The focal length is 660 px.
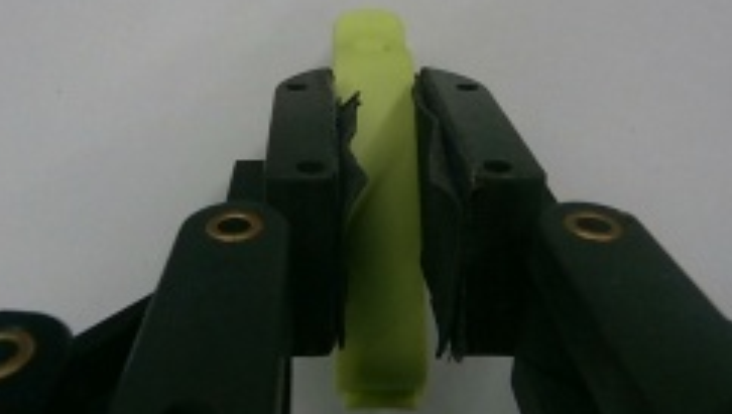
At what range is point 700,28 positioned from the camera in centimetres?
13.7

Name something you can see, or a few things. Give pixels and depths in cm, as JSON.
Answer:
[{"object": "narrow yellow-green plastic strip", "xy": [376, 200], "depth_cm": 9.7}]

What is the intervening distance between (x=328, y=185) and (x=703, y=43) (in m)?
0.098

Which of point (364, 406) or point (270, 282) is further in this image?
point (364, 406)

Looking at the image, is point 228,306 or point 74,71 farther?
point 74,71

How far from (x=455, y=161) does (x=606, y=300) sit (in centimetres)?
2.8

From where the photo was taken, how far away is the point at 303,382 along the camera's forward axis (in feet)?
0.338

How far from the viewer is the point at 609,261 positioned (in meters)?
0.071

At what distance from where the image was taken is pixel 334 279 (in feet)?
0.274

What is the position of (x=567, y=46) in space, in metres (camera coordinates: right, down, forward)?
(0.041, -0.033, 0.135)

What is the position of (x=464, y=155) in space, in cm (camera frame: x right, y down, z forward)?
(1.2, -0.7, 8.3)

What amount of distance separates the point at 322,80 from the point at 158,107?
0.041 meters

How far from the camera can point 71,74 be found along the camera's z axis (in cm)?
13.0

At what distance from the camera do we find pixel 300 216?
0.263 feet

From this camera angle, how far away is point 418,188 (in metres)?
0.098

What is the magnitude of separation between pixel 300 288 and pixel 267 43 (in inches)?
2.70

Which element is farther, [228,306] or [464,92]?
[464,92]

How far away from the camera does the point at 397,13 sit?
0.137 meters
